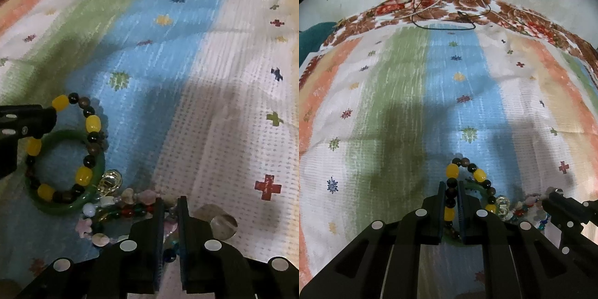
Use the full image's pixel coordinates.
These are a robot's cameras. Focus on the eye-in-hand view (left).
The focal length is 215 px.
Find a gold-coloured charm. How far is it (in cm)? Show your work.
Location: (110, 184)
Opposite edges: (104, 196), (116, 169)
Size in pixels = √((116 − 104)² + (196 − 169)²) = 30 px
Physical size ≈ 2.2 cm
Distance from the camera = focal length × physical size ÷ size in pixels = 215 × 2.2 ÷ 30 = 15.8 cm
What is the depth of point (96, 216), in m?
0.140
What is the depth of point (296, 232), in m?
0.134
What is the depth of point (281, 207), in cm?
14.2
